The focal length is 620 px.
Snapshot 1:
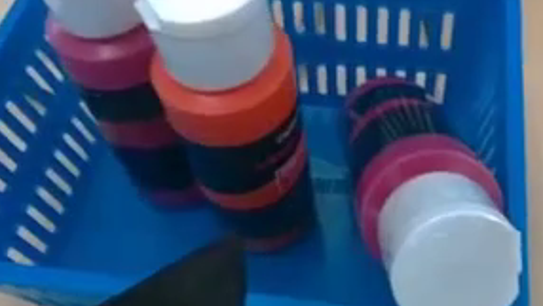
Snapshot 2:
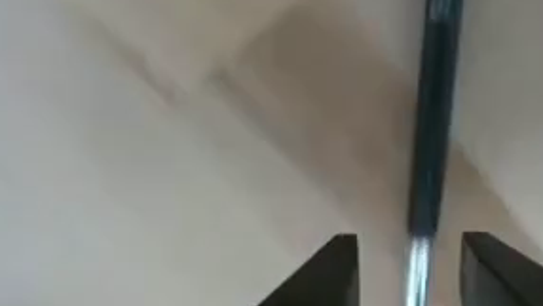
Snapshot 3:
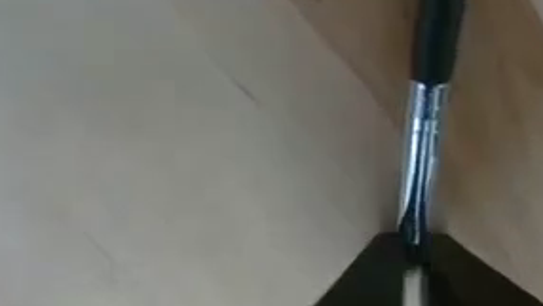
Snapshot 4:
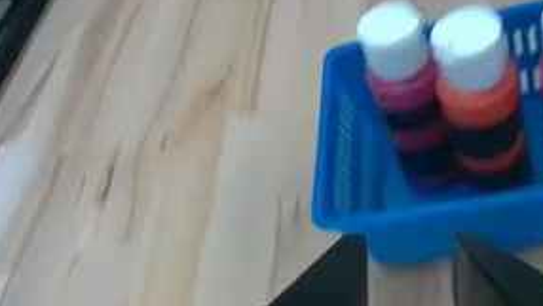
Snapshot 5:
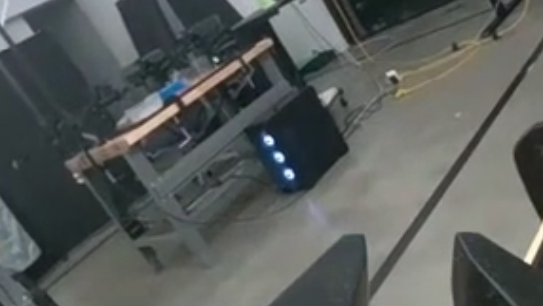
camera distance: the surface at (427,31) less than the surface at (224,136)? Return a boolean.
False
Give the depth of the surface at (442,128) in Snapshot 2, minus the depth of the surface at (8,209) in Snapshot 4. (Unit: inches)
-13.3 in.
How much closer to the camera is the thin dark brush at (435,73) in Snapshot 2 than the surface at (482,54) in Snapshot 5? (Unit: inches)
155.8 in.
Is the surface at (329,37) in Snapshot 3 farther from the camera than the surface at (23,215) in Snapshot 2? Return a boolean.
False
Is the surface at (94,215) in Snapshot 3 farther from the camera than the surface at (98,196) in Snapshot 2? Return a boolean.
False
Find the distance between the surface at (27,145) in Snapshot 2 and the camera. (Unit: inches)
~5.2 in.
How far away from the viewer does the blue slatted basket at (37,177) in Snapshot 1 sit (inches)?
~7.9 in.
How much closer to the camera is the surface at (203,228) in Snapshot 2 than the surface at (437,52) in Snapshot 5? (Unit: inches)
174.6 in.
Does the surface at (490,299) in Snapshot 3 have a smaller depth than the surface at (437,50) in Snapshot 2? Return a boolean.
True
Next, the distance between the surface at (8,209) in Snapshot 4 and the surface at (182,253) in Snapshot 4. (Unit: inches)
~6.1 in.
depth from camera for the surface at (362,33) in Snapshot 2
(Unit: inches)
~4.0 in.
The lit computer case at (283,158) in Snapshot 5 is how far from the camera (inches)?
~144.7 in.
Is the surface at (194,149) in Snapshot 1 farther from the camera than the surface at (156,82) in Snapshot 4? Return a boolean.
False
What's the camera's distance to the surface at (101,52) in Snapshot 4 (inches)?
~20.8 in.
